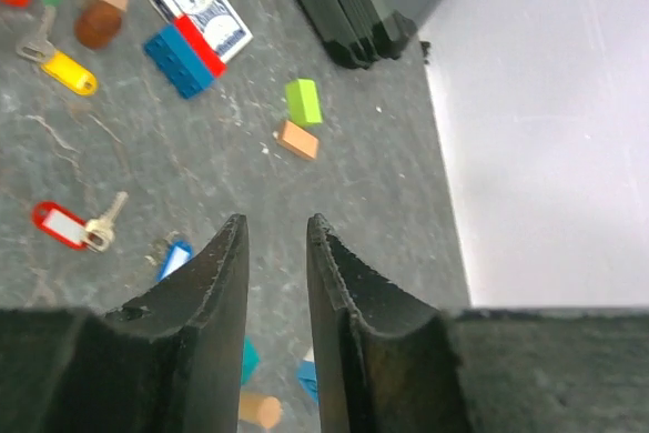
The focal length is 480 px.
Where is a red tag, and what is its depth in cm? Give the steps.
Location: (58, 222)
Edges: (34, 207), (83, 238)
Size in pixels = √((83 − 34)² + (238 − 207)²) = 58 px
Physical size ≈ 4.1 cm
Depth = focal length × physical size ÷ size in pixels = 480 × 4.1 ÷ 58 = 33.9 cm
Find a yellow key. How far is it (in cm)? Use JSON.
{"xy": [61, 67], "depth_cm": 37.7}
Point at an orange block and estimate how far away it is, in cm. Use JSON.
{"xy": [296, 139], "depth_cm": 52.7}
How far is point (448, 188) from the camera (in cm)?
75.5
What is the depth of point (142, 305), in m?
0.080
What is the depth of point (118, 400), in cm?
4.3
